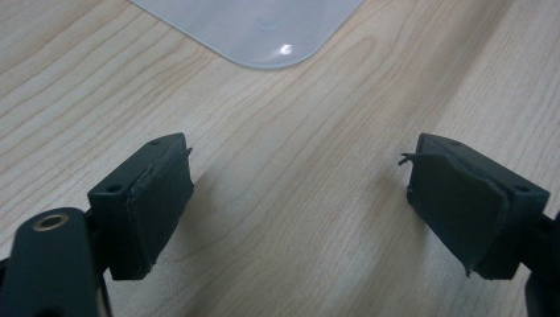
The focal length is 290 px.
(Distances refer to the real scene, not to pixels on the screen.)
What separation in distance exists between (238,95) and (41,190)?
0.08 meters

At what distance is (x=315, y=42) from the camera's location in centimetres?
13.2

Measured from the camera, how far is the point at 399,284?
0.296 feet

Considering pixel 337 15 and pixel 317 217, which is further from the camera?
pixel 337 15

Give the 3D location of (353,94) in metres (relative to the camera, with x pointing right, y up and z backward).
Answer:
(0.031, 0.027, -0.120)

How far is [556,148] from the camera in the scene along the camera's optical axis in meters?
0.11

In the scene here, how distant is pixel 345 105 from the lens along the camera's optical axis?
0.388ft

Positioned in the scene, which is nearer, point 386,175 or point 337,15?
point 386,175

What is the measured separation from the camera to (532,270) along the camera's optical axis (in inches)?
2.40

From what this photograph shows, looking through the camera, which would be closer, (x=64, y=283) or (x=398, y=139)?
(x=64, y=283)

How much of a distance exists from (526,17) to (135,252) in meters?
0.19

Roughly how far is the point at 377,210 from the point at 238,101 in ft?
0.23

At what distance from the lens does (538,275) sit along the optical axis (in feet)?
0.20

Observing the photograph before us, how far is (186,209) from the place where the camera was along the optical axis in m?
0.10

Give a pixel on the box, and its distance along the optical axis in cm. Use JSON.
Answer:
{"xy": [264, 25], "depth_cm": 13.6}

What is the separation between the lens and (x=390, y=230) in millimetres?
97

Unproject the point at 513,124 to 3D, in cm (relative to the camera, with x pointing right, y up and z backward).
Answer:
(9.4, 1.4, -11.4)

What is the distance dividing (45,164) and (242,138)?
0.246 feet
